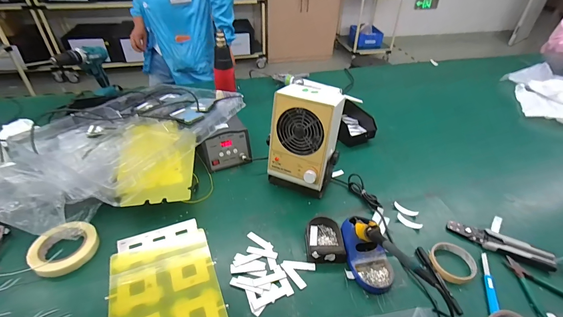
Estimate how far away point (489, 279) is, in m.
0.546
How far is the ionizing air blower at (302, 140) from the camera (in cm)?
71.8
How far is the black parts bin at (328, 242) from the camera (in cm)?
62.7
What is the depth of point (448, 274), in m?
0.588
